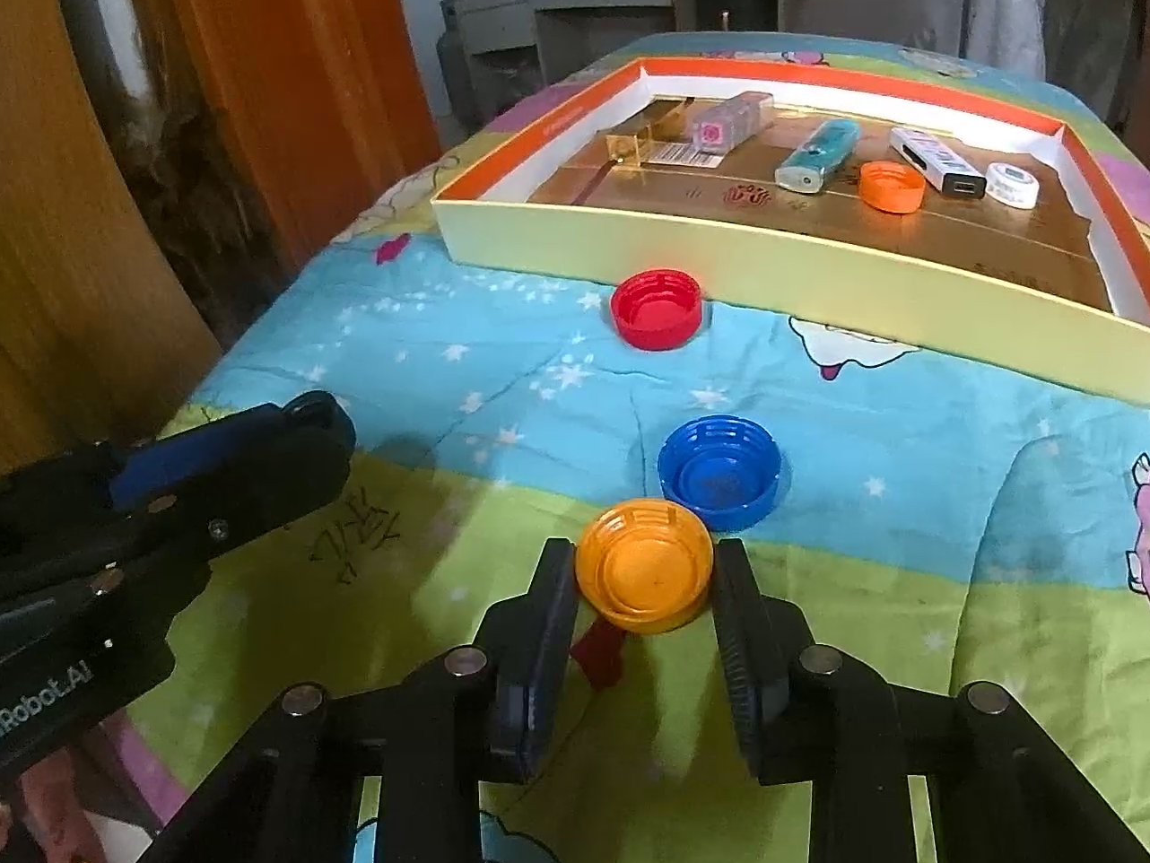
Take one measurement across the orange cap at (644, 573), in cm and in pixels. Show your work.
Actual span ≈ 3.1 cm
Edge pixels: (644, 499), (644, 633)
Span in the image = 633 - 499 = 134 px
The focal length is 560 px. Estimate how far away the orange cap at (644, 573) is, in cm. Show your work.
Depth = focal length × actual span / span in the image = 560 × 3.1 / 134 = 13.0 cm
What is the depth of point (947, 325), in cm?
15.8
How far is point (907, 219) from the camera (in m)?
0.21
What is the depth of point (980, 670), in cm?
10.1
